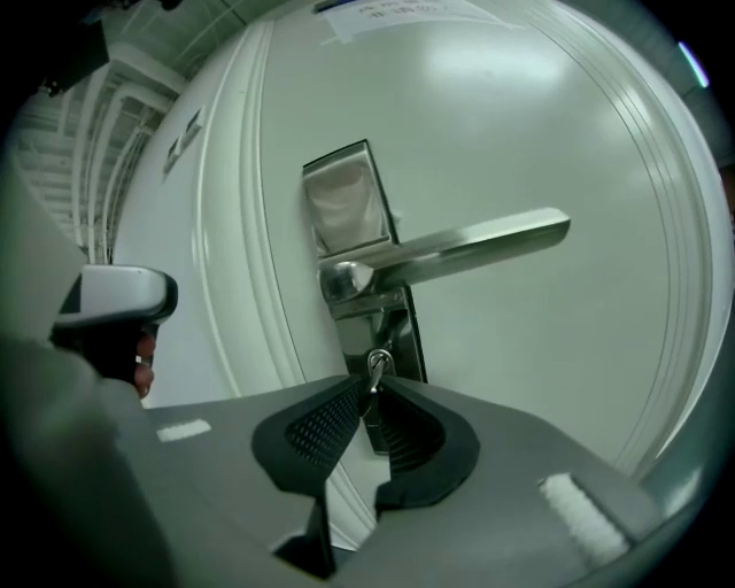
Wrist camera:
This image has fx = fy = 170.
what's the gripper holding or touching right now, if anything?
it's gripping a small metal key that's at the keyhole of a lock.
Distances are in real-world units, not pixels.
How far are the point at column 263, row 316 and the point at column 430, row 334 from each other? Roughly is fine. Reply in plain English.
The segment joining the point at column 263, row 316 and the point at column 430, row 334 has a length of 164 mm.
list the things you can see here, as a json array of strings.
["door", "door frame", "metal lever handle", "lock plate", "key", "gripper fingers", "paper on the door", "ceiling pipes", "ceiling light", "person's fingers", "grey and black device"]
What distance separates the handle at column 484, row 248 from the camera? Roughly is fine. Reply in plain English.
Relative to the camera, the handle at column 484, row 248 sits at a depth of 64 mm.
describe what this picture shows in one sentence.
a fisheye view of a gripper with black fingers in front of a pale door with a shiny metal lever handle and lock, with white pipes under the ceiling in the background.
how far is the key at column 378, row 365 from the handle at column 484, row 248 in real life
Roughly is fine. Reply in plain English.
The distance from the handle at column 484, row 248 to the key at column 378, row 365 is 117 mm.
